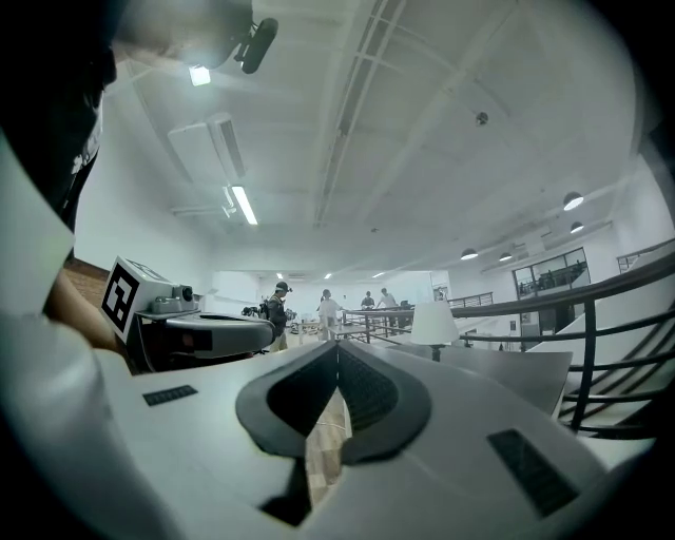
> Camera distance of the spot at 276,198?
3.24 meters.
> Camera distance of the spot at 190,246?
2.81 meters.
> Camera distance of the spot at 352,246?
4.61 meters.
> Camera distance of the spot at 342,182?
3.09 meters.
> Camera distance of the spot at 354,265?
4.58 meters.
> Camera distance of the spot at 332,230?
4.56 meters.
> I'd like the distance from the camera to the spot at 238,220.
3.74 meters.
